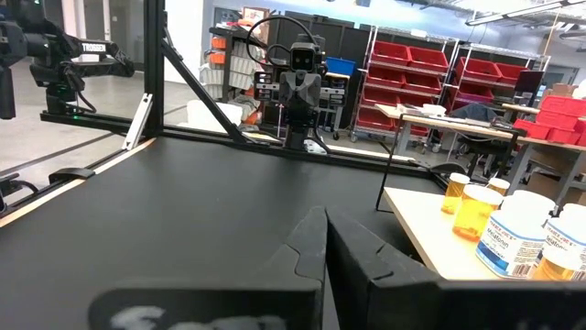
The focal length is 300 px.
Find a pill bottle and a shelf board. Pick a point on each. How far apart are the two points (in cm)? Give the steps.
Pill bottle: at (459, 179), depth ≈ 45.5 cm
Shelf board: at (377, 63), depth ≈ 416.4 cm
Gap in the image plane ≈ 173.1 cm
Depth gap = 416.4 − 45.5 = 370.9 cm
Straight-line distance = √(gap in the image plane² + depth gap²) = √(173.1² + 370.9²) = 409.3 cm
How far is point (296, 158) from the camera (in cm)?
73.9
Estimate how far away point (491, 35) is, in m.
4.30
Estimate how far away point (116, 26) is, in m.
4.20
